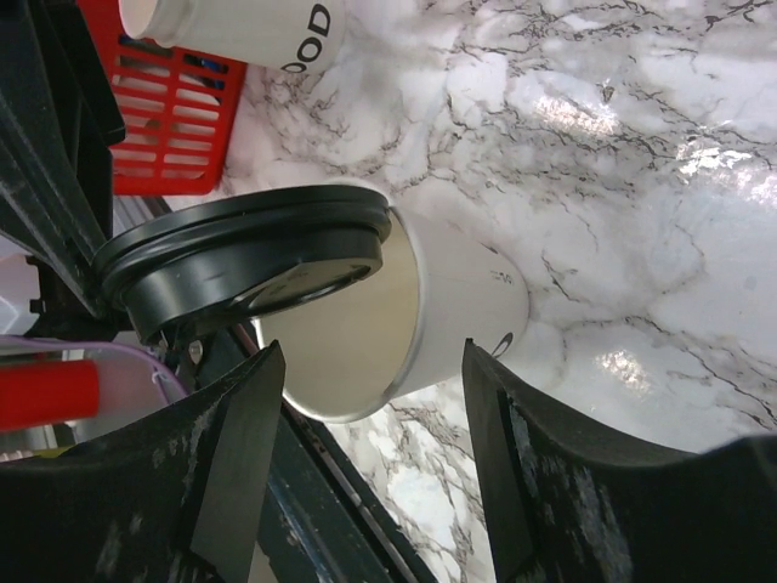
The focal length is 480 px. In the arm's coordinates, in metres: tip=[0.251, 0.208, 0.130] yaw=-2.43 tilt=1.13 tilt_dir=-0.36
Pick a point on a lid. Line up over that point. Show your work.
Lid: pixel (243, 249)
Going straight down, the gripper lands at: (449, 349)
Error right in the image: about 0.004 m
Error up in the image: about 0.029 m
Image right, in the arm's axes = (cos(yaw), sin(yaw)) = (cos(-2.43), sin(-2.43)) = (-0.757, -0.653)
Image up, in the arm's axes = (-sin(yaw), cos(yaw)) = (0.653, -0.757)
Move = error right * image right + error up * image up = 0.004 * (-0.757, -0.653) + 0.029 * (0.653, -0.757) = (0.016, -0.025) m
Goal = tip + move = (0.251, 0.208) + (0.016, -0.025) = (0.267, 0.183) m
Distance to move = sqrt(0.016^2 + (-0.025)^2) = 0.030 m
Already lined up (within 0.02 m)? 0.030 >= 0.02, so no
